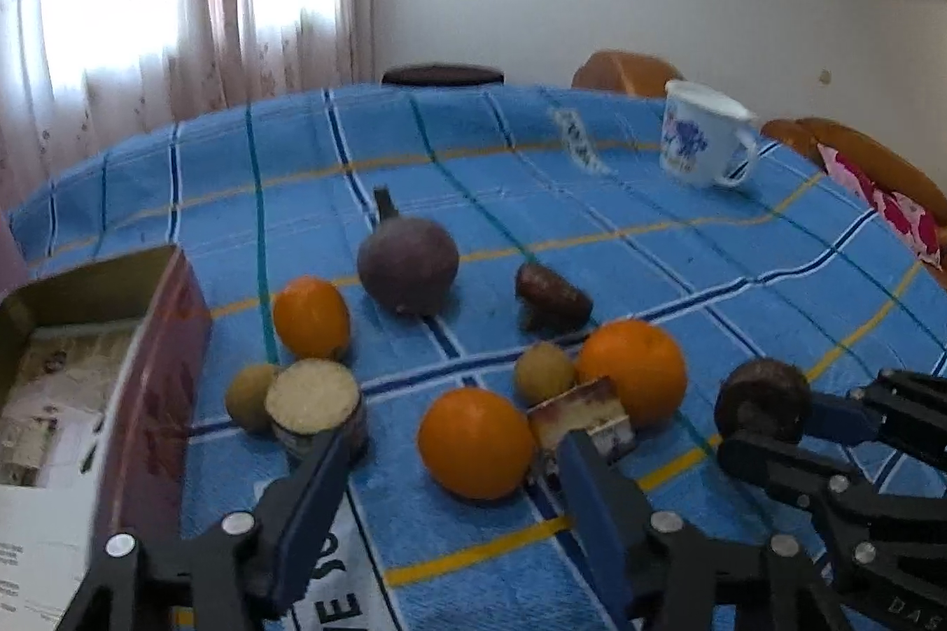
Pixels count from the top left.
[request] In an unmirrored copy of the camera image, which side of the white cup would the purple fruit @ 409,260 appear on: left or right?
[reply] left
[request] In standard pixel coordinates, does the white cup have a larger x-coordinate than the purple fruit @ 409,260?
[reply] yes
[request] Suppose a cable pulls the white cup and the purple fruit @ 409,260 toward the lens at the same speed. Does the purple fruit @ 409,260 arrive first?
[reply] yes
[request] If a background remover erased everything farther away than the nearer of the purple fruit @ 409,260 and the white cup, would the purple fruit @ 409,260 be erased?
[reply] no
